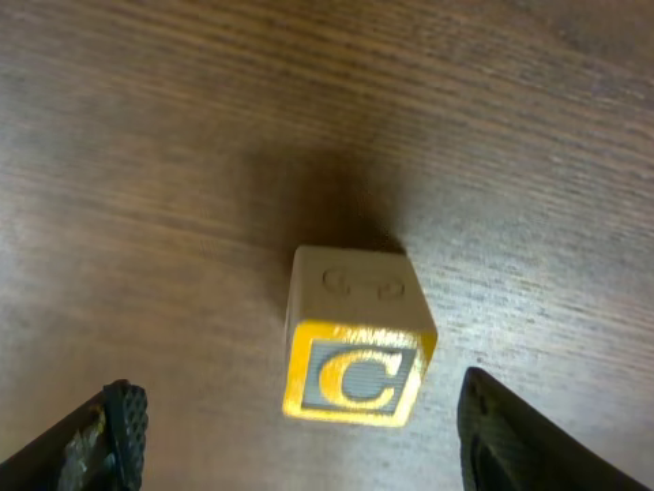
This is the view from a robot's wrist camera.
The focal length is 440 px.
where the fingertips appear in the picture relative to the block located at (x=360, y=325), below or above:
Below.
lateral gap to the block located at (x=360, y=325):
Right by 1.6 cm.
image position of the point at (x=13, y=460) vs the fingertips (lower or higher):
Lower.
